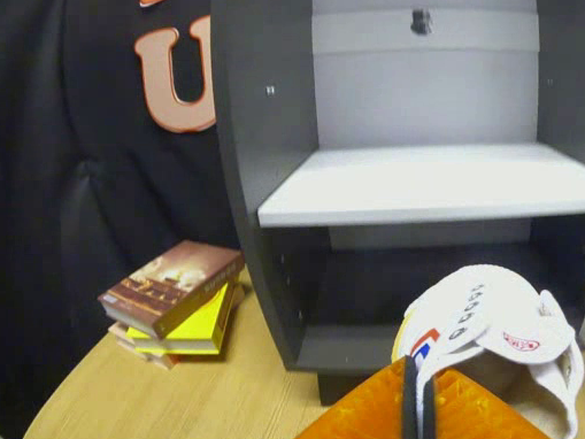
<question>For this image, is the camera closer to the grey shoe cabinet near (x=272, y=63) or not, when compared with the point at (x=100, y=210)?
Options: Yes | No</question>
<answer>Yes</answer>
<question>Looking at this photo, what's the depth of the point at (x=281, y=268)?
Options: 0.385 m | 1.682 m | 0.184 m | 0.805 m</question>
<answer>0.385 m</answer>
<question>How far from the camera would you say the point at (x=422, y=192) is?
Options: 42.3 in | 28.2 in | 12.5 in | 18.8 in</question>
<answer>12.5 in</answer>
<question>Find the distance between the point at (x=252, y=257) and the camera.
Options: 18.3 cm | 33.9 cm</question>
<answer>33.9 cm</answer>
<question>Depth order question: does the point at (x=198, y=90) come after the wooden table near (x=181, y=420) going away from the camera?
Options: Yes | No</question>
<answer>Yes</answer>
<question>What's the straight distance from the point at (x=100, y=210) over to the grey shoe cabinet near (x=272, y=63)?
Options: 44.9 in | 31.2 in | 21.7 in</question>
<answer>31.2 in</answer>
